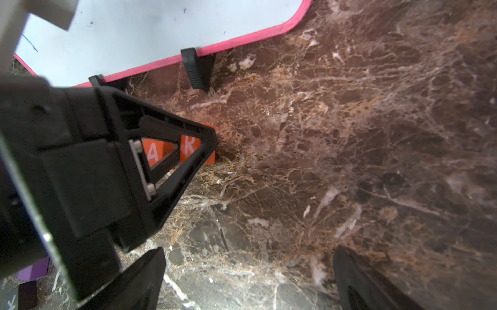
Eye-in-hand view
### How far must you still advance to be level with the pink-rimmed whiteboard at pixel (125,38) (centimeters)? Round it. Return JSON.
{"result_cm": 13}

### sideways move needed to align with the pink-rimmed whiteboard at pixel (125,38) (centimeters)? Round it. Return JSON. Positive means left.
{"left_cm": 12}

